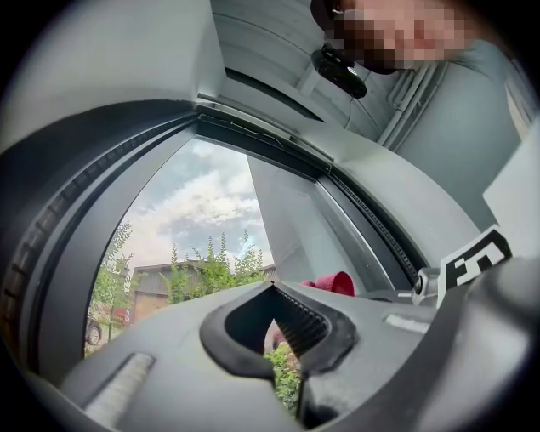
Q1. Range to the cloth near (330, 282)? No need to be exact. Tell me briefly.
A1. It's 0.12 meters away.

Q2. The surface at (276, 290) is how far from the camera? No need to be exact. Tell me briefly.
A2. Approximately 0.10 meters.

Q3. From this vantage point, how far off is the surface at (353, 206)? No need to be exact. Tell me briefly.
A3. 0.49 meters or so.

